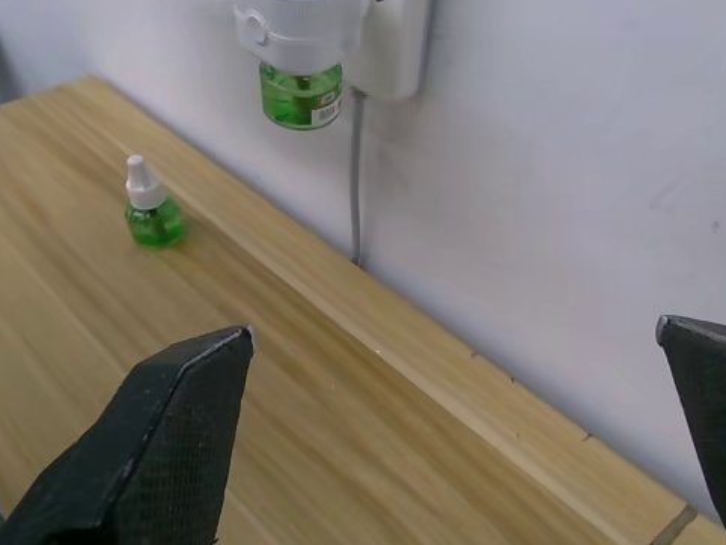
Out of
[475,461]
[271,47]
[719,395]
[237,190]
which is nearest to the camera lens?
[719,395]

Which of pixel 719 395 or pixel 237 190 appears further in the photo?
pixel 237 190

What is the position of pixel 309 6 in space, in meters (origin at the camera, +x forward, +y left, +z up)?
(0.273, 0.024, 0.123)

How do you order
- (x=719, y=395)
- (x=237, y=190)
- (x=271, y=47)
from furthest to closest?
1. (x=237, y=190)
2. (x=271, y=47)
3. (x=719, y=395)

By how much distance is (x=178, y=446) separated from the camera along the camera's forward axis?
73 mm

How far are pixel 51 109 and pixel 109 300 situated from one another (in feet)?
1.074

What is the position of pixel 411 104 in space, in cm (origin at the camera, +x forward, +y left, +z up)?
(38.9, -3.3, 11.2)

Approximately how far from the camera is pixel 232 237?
54.6 centimetres

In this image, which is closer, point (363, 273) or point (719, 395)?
point (719, 395)

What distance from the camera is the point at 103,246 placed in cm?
54.5

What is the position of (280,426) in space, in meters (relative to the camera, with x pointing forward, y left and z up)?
(0.414, 0.057, -0.108)

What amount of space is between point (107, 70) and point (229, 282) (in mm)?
347

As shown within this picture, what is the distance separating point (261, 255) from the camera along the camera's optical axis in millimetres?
529

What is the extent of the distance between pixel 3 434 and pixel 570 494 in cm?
39.0

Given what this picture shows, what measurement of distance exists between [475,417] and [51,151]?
52.9 centimetres

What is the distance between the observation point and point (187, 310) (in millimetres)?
489

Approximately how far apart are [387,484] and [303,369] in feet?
0.361

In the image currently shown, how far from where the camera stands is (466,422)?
1.350ft

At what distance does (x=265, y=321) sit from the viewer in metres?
0.479

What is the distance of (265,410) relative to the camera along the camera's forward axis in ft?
1.392

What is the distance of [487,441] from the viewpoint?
401 millimetres

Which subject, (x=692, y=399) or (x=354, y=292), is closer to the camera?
(x=692, y=399)

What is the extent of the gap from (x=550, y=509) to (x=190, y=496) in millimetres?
345
